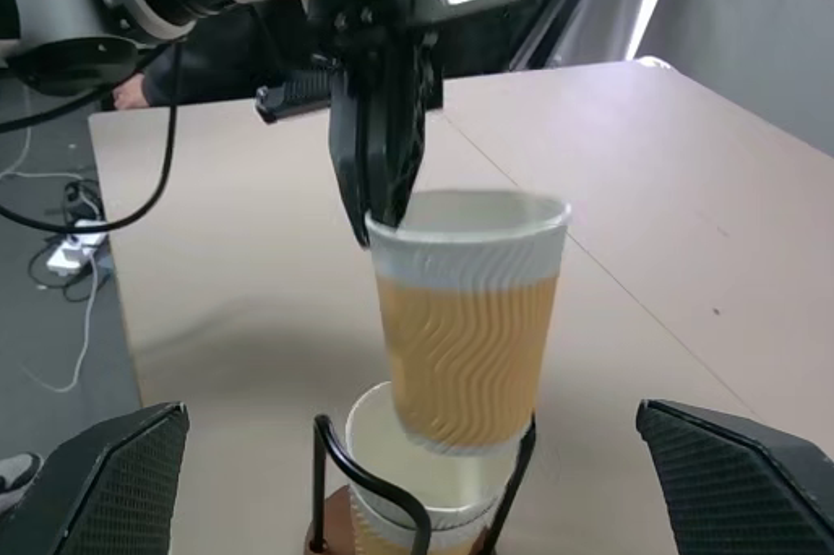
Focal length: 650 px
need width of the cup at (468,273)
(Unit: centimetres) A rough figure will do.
About 6 centimetres.

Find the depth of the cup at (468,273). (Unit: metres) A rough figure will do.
About 0.20 metres.

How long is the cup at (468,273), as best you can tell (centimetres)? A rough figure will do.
About 10 centimetres.

